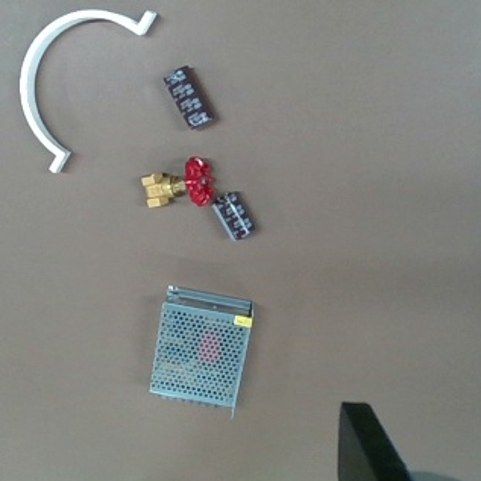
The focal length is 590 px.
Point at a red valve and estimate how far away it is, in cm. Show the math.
Location: (199, 179)
Endpoints: (198, 158), (198, 205)
Size in the image = 205 − 158 = 47 px
True size ≈ 4.9 cm
Distance from the camera = focal length × true size ÷ size in the image = 590 × 4.9 ÷ 47 = 61.5 cm
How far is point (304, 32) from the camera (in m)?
0.609
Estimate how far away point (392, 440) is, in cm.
68.9
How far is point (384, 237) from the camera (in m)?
0.644
